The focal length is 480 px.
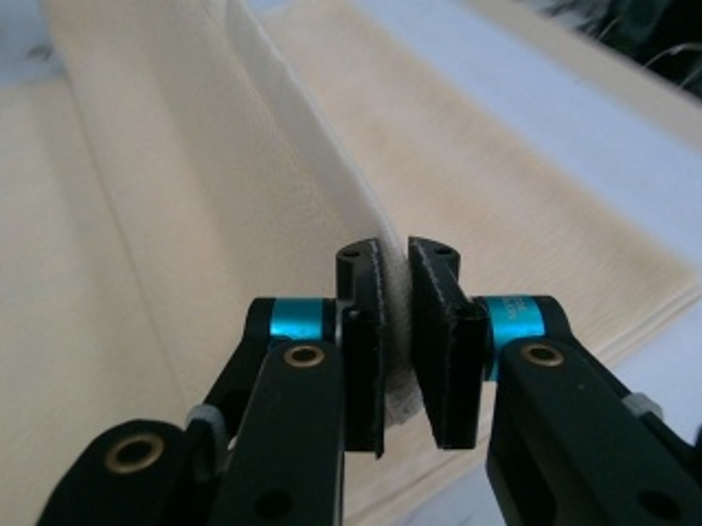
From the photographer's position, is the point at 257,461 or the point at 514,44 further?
the point at 514,44

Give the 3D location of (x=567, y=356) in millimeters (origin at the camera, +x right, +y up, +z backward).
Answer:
(31, -13, -69)

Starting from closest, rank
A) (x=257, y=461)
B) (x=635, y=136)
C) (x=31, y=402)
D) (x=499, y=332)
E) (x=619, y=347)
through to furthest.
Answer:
(x=257, y=461)
(x=499, y=332)
(x=31, y=402)
(x=619, y=347)
(x=635, y=136)

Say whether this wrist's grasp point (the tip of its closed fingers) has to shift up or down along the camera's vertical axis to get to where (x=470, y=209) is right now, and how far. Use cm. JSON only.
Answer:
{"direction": "up", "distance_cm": 3.6}

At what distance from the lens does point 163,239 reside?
209 millimetres

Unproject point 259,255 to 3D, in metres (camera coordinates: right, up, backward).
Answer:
(-0.036, 0.003, -0.187)

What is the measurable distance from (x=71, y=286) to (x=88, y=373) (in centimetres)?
4.9

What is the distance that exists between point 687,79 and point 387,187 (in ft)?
5.225

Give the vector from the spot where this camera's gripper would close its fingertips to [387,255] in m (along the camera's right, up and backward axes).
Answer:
(0.002, 0.008, -0.004)

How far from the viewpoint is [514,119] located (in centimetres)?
31.6

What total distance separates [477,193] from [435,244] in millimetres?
171

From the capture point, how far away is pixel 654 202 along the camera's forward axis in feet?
0.891

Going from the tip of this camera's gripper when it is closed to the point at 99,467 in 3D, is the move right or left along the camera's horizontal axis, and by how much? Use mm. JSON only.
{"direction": "left", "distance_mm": 35}

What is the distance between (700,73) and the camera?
138.6 cm

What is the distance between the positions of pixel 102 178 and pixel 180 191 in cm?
5.9

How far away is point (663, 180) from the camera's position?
28.5 centimetres

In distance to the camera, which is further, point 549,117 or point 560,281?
point 549,117

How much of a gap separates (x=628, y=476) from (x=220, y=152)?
0.194 metres

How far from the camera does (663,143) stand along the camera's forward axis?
30.8 centimetres

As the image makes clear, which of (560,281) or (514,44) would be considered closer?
(560,281)

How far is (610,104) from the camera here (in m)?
0.334

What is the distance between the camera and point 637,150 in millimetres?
302

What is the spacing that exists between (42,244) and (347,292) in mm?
208

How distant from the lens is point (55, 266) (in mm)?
227

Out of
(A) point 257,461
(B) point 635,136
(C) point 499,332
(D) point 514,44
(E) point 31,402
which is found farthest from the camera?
(D) point 514,44

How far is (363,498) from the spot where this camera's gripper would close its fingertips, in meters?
0.095

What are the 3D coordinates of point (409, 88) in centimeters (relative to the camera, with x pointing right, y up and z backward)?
(4.1, 12.3, -33.5)
